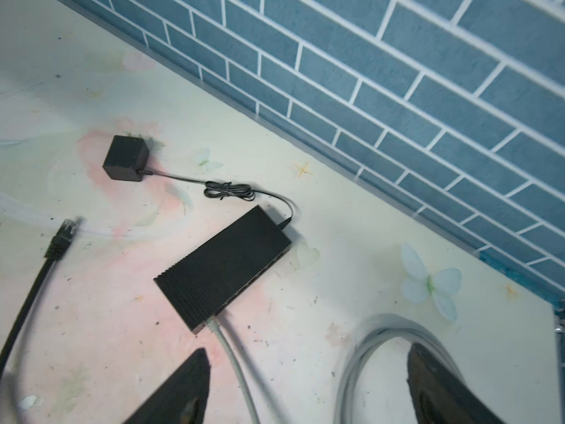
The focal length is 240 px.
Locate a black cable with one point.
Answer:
(17,326)

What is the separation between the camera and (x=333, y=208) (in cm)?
37.1

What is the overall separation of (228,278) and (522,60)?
36.7 centimetres

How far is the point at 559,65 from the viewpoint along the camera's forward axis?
0.680 ft

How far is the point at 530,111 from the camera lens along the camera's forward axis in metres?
0.239

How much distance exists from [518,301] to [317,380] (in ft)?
1.154

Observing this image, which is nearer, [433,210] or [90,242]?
[90,242]

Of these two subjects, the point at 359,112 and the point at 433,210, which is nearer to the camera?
the point at 359,112

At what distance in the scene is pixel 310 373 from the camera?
260mm

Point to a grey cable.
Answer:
(233,363)

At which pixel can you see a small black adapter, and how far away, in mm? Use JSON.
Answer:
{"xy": [126, 157], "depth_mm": 326}

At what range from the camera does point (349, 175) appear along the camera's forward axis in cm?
41.3

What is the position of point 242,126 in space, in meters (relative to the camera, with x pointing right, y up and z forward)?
(-0.066, 0.136, 0.424)

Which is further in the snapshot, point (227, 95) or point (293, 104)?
point (227, 95)

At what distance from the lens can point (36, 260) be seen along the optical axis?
28.1 cm

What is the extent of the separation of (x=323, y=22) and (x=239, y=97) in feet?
0.687

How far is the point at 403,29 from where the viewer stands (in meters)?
0.257

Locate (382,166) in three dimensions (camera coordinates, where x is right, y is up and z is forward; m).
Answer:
(0.170, 0.070, 0.390)

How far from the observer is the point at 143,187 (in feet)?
1.116

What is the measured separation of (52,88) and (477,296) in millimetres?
702
